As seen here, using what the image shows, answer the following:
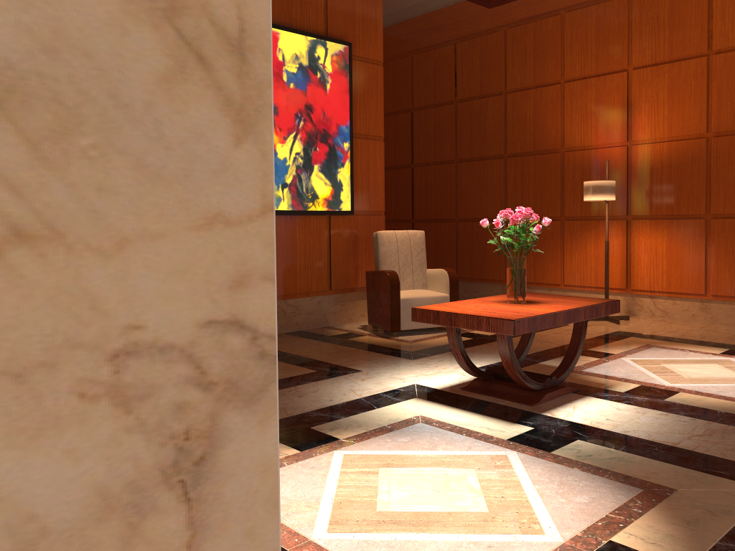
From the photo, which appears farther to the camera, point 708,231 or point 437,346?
point 708,231

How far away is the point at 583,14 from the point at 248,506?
7852 mm

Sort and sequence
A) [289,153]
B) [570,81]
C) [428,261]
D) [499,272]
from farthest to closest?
[428,261]
[499,272]
[570,81]
[289,153]

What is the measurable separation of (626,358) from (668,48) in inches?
140

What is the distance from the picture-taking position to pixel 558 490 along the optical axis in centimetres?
245

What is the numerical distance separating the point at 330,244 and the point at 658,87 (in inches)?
149

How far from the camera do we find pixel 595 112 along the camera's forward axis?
7132 millimetres

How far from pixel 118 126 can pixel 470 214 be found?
838cm

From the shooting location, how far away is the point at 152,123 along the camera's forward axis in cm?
25

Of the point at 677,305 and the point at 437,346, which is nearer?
the point at 437,346

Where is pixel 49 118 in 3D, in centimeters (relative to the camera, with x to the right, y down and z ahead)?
(-11, -5, 22)

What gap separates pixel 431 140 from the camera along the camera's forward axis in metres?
8.94

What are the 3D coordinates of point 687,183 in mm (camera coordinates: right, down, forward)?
(3235, -676, 6435)

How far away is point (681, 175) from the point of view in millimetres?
6472

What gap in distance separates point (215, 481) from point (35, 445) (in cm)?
8

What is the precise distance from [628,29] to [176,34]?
7.54m

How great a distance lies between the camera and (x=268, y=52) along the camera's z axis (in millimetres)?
284

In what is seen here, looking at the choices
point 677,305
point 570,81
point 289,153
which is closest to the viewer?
point 289,153

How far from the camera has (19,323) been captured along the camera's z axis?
218mm

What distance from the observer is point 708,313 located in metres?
6.38

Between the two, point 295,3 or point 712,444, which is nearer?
point 712,444

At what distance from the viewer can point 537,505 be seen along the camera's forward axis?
91.3 inches

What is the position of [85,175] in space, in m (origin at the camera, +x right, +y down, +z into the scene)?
(-0.10, -0.03, 0.23)
